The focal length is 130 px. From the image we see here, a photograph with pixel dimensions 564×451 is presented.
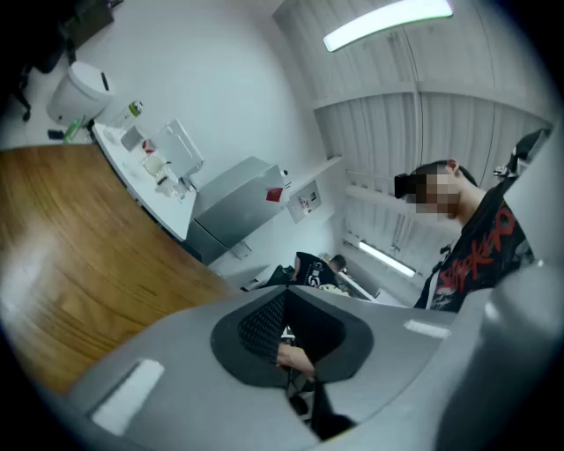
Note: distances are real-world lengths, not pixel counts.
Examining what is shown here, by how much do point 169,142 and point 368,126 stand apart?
7.038 feet

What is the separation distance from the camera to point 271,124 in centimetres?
146.7

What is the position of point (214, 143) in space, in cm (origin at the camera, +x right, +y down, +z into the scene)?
(-76.6, -91.2, 125.8)

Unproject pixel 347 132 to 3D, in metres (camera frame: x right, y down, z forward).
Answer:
(0.999, -1.428, 1.705)

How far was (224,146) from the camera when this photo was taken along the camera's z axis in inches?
52.23

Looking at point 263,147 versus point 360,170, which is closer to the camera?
point 263,147

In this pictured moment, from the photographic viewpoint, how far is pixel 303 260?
165.6cm

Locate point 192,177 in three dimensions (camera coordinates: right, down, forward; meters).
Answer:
(-1.020, -0.531, 1.287)

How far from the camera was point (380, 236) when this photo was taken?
253.6 centimetres

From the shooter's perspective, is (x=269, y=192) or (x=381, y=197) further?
(x=381, y=197)

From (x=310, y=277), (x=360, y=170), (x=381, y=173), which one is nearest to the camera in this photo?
(x=310, y=277)

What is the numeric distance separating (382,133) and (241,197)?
1904mm

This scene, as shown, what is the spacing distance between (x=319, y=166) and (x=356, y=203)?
1191mm

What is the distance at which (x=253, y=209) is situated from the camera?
1253 millimetres

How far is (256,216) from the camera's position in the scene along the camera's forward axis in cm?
132.7

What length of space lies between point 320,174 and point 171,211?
196.2cm

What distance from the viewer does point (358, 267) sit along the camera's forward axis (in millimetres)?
3227

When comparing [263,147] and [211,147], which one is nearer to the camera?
[211,147]

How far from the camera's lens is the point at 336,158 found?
6.902 ft

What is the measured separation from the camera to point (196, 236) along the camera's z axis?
1077 millimetres

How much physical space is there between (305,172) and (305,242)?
1283mm

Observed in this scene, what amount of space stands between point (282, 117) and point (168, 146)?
1507mm

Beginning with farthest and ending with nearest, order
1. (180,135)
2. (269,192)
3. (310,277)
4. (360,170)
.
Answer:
(360,170) > (310,277) > (269,192) > (180,135)
